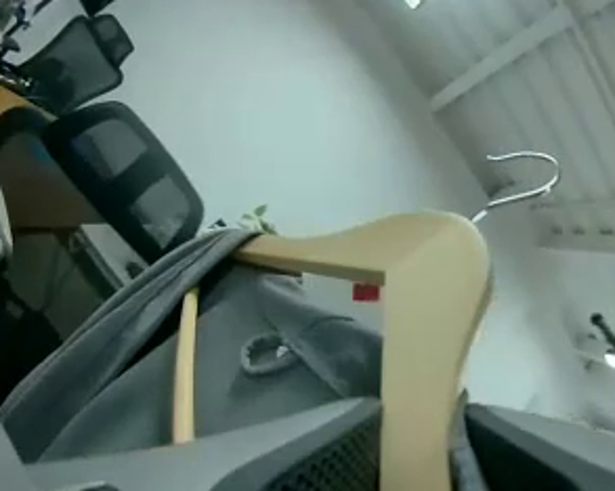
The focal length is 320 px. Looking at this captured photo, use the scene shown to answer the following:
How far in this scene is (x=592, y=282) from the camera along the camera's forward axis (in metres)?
1.92

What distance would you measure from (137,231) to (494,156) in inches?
95.90

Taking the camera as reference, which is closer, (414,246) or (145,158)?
(414,246)

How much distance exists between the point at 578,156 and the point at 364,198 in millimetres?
1458

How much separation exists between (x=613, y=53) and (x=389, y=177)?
5.167 feet

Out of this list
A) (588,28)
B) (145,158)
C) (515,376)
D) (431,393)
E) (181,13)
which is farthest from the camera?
(515,376)

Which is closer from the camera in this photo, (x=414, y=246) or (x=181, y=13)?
(x=414, y=246)

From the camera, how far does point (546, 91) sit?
1361 mm

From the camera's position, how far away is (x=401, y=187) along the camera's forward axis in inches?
85.35

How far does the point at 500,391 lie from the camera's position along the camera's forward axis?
7.464 ft

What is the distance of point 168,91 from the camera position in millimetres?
1956

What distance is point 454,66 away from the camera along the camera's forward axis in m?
1.88

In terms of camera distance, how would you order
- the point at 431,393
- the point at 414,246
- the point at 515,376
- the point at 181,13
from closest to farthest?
the point at 431,393 → the point at 414,246 → the point at 181,13 → the point at 515,376

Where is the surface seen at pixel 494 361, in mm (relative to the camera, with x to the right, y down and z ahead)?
(1478, 1001, 2205)

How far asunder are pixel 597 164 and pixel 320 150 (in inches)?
70.84

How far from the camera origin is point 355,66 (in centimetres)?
210.9

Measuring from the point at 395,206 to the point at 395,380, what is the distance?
7.108 ft

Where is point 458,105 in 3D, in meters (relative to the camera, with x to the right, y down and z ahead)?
(1.114, -1.116, 2.142)

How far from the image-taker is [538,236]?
2139mm

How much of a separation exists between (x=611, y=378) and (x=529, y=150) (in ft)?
9.39

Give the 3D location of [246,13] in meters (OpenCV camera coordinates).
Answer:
(-0.517, -1.561, 1.988)

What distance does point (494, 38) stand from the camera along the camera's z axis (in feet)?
4.78

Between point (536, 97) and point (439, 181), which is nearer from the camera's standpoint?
point (536, 97)
